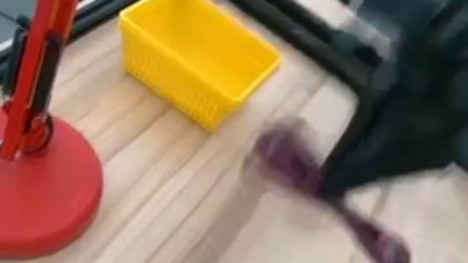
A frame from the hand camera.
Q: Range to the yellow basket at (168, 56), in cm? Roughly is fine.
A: Close to 54cm.
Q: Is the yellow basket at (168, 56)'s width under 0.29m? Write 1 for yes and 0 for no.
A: 1
